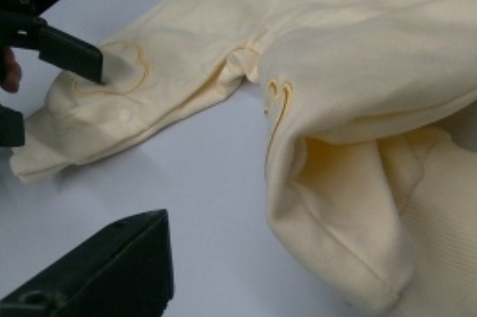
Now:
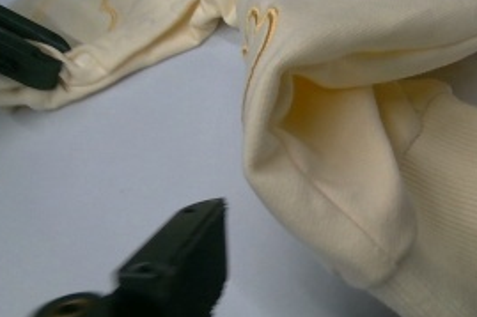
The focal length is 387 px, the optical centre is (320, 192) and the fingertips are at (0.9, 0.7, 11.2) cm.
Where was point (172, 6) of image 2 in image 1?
[203, 67]
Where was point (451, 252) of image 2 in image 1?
[451, 282]
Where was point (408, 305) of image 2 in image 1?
out of view
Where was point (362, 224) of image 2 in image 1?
[367, 261]
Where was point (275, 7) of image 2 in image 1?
[290, 83]
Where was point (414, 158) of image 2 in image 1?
[417, 199]
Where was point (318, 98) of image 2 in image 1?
[328, 153]
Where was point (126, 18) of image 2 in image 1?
[160, 74]
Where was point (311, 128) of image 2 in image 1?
[323, 179]
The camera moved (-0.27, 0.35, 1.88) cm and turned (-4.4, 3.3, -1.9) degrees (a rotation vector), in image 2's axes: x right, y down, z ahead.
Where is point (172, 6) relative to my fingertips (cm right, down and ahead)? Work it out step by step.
In image 1: (203, 67)
Lens distortion: small
With the camera's turn undone = (203, 67) rotated by (4.4, -3.3, 1.9) degrees = (179, 26)
Disparity in y = 26 - 6 = 20 px
Pixels from centre = 26 - 192 = -166 px
Depth = (focal length * move down - pixels from centre * move ahead) / disparity = (387 * 0.35 - (-166) * 1.88) / 20 = (135.45 - (-312.08)) / 20 = 447.53 / 20 = 22.4 cm
Right of the camera = (x - centre x) * depth / focal length = (172 - 320) * 22.4 / 387 = -8.6 cm
Down from the camera = (y - centre y) * depth / focal length = (6 - 192) * 22.4 / 387 = -10.8 cm
Offset = (right, down, depth) - fingertips = (-8.6, -10.8, 22.4) - (0.9, 0.7, 11.2) = (-9.5, -11.5, 11.2) cm
If I closed now, would that point be between the fingertips? no
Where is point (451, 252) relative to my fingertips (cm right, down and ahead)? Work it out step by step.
In image 1: (451, 282)
Lens distortion: small
With the camera's turn undone = (451, 282) rotated by (4.4, -3.3, 1.9) degrees = (422, 254)
Disparity in x = 422 - 451 = -29 px
Pixels from centre = 422 - 320 = 102 px
Depth = (focal length * move right - pixels from centre * move ahead) / disparity = (387 * (-0.27) - 102 * 1.88) / (-29) = (-104.49 - 191.76) / (-29) = -296.25 / (-29) = 10.2 cm
Right of the camera = (x - centre x) * depth / focal length = (451 - 320) * 10.2 / 387 = 3.5 cm
Down from the camera = (y - centre y) * depth / focal length = (252 - 192) * 10.2 / 387 = 1.6 cm
Offset = (right, down, depth) - fingertips = (3.5, 1.6, 10.2) - (0.9, 0.7, 11.2) = (2.6, 0.9, -1.0) cm
If I closed now, would that point be between the fingertips? maybe
